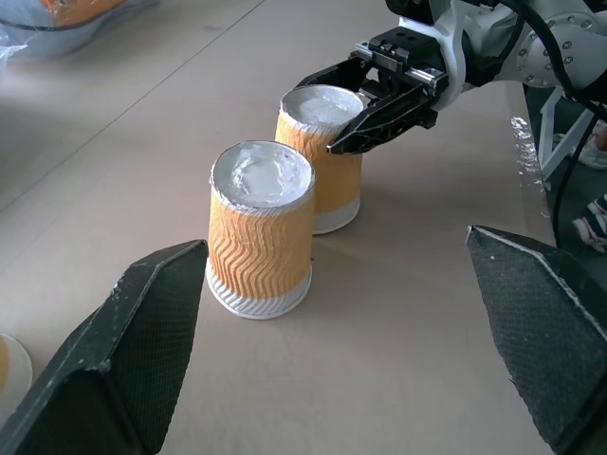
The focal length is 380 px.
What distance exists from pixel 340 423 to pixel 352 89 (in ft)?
0.746

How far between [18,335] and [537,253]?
0.852 feet

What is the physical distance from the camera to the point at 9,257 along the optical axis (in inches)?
9.67

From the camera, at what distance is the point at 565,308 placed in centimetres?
6.4

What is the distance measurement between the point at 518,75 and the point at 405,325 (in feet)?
0.694

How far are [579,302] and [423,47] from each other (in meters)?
0.219

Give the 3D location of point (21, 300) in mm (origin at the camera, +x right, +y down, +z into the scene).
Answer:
(-175, 45, 227)

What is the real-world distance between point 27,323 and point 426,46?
299mm

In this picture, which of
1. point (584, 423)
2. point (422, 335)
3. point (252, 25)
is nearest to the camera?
point (584, 423)

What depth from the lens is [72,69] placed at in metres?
0.400

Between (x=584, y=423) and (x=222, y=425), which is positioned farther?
(x=222, y=425)

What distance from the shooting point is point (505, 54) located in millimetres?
263

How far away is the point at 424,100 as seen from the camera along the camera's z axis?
23.3cm

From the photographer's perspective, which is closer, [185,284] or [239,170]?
[185,284]

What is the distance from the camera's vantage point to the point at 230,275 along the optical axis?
21.4 centimetres

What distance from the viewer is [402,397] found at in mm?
211

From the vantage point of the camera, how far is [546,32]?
0.245m

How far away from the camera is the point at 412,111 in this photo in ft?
0.756

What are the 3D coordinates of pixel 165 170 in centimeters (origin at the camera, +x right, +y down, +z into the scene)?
(-11.7, -4.9, 31.3)

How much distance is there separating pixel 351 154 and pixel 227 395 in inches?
6.30

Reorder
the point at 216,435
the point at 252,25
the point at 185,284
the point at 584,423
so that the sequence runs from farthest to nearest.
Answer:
the point at 252,25 > the point at 216,435 > the point at 185,284 > the point at 584,423

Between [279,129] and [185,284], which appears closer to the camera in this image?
[185,284]

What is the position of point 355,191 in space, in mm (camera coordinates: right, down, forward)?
(37, -27, 272)
